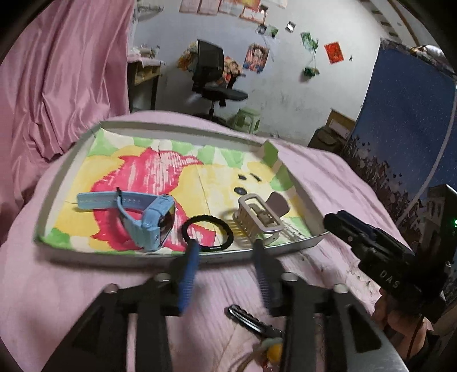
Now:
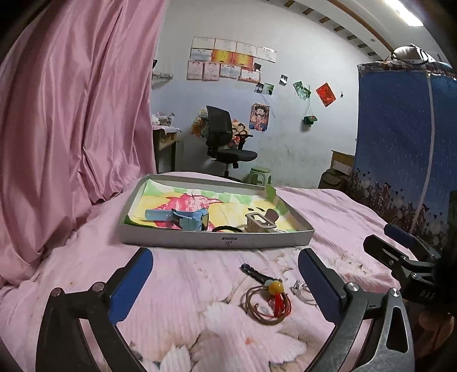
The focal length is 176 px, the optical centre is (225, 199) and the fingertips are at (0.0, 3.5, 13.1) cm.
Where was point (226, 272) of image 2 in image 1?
[204, 328]
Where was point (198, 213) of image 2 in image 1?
[153, 215]
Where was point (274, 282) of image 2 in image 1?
[274, 344]
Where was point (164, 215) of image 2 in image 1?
[107, 200]
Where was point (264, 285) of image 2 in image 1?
[261, 346]
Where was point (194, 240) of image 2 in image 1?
[149, 263]
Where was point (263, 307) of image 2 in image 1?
out of view
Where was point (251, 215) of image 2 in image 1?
[246, 203]
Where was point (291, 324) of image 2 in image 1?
out of view
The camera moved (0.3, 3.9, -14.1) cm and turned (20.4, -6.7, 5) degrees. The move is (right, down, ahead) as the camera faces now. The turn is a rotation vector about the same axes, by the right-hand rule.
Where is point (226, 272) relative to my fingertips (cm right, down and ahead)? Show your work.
In image 1: (204, 328)
Lens distortion: too large to triangulate
Depth: about 21.0 cm
Right of the camera: about 0.1 cm
Down from the camera: about 9.3 cm
From the fingertips = (right, down, depth) - fingertips = (0.1, 9.3, 21.0) - (0.0, 3.5, 13.1) = (0.1, 5.8, 7.9) cm
Between the fingers? no
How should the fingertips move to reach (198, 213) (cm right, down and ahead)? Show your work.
In image 1: (153, 215)
Lens distortion: small
Corrected for the turn = (153, 215) rotated by (-20.4, 6.7, -5) degrees = (174, 287)
Shift in y = 287 - 213 = 74 px
Pixels from centre = 287 - 199 = 88 px
Depth = (focal length * move down - pixels from centre * move ahead) / shift = (176 * 3.9 - 88 * (-14.1)) / 74 = (686.4 - (-1240.8)) / 74 = 1927.2 / 74 = 26.0 cm
Right of the camera: about -4.1 cm
Down from the camera: about 2.2 cm
From the fingertips = (right, down, depth) - fingertips = (-4.1, 2.2, 26.0) - (0.0, 3.5, 13.1) = (-4.1, -1.3, 12.9) cm
Between the fingers? no
